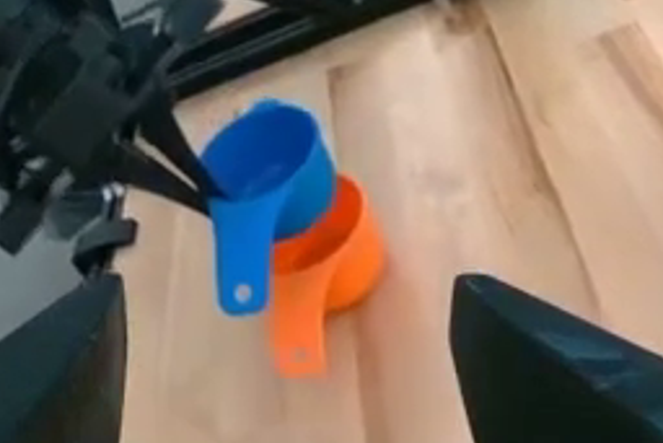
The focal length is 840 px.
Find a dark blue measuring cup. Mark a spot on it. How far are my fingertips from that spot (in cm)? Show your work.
Where the fingertips would meet: at (304, 304), depth ≈ 10.9 cm
Dark blue measuring cup: at (265, 156), depth ≈ 52.0 cm
Forward = object depth − fingertip depth = 52.0 − 10.9 = 41.1 cm
Right of the fingertips ≈ 1.6 cm
Down from the fingertips ≈ -2.1 cm
Total distance = √(forward² + right² + down²) = √(41.1² + 1.6² + (-2.1)²) = 41.2 cm
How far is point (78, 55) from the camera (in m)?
0.427
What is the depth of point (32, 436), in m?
0.066
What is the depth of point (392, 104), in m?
0.658
